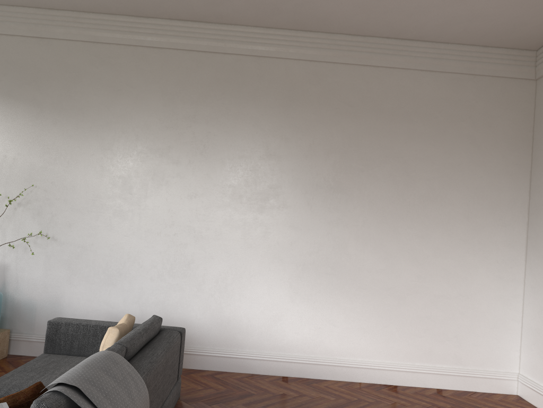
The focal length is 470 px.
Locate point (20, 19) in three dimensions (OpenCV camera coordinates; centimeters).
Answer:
(-291, -226, 547)

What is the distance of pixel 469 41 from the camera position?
5.43 meters

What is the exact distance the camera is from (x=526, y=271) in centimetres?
543

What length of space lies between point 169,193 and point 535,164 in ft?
13.9

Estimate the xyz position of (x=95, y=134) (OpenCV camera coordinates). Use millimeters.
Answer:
(-2045, -928, 5454)

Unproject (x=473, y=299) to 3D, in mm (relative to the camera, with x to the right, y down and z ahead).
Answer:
(2334, 986, 5425)

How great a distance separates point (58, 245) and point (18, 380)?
89.0 inches

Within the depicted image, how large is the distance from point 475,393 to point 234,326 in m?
2.81

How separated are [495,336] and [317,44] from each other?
3.95 m

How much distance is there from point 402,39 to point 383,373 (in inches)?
153

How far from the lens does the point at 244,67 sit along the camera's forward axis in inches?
217

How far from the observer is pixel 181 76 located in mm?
5493

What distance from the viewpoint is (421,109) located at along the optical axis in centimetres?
551

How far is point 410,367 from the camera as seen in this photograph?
17.6 feet

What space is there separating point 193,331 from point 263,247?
4.07ft

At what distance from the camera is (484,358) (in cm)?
540

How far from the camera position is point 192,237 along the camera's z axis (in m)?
5.42

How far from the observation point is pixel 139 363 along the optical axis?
3182mm
